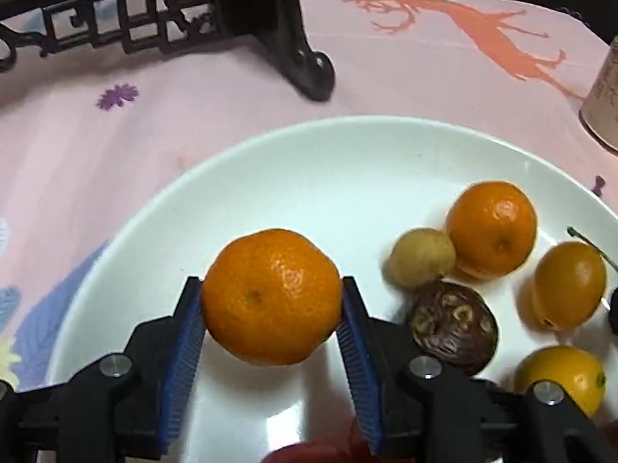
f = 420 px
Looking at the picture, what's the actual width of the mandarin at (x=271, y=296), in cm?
Approximately 3.6 centimeters
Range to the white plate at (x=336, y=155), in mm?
Approximately 185 millimeters
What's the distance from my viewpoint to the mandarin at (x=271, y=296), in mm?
Approximately 101 millimeters
